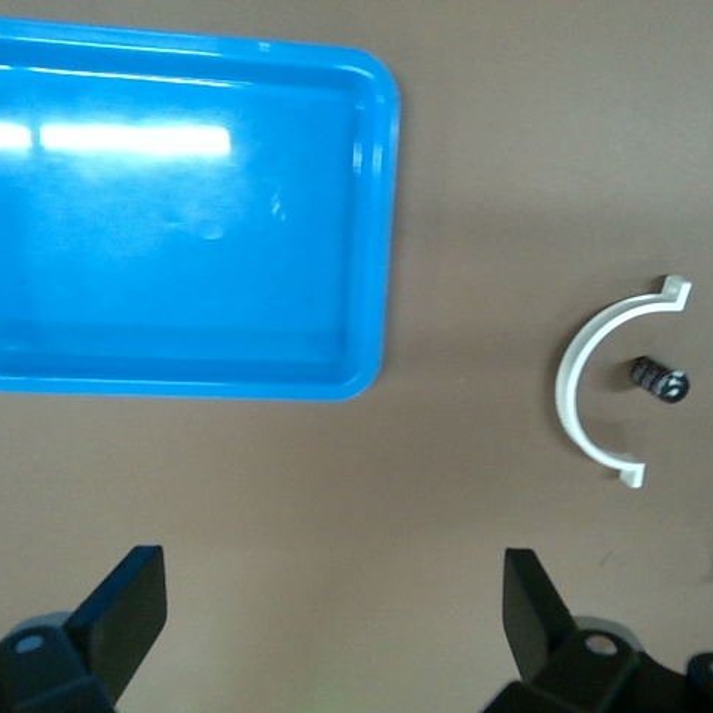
Input: distance from camera to the small dark cylindrical capacitor at [667, 382]?
Options: 106 centimetres | 48 centimetres
Output: 48 centimetres
Input: How far apart are the jaw tips and the blue tray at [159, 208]?
Options: 18 centimetres | 37 centimetres
Output: 37 centimetres
Input: What vertical jog, in the end effector's frame, puts the fingertips in line with the small dark cylindrical capacitor at [667, 382]? Roughly is fine.
Output: 2 centimetres up
Input: how far left-right is the small dark cylindrical capacitor at [667, 382] relative to the hand
Options: 26 centimetres to the left | 26 centimetres to the right
Output: 26 centimetres to the right
